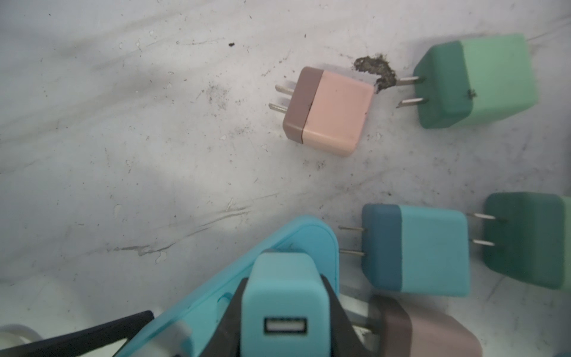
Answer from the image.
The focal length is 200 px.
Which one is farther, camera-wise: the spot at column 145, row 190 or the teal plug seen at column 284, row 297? the spot at column 145, row 190
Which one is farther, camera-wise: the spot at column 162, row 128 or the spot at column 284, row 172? the spot at column 162, row 128
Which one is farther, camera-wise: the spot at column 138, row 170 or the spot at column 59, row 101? the spot at column 59, row 101
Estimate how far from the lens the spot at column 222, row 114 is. 16.0 cm
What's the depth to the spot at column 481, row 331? 11.5 cm
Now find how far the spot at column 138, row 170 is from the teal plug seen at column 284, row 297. 16.8 cm
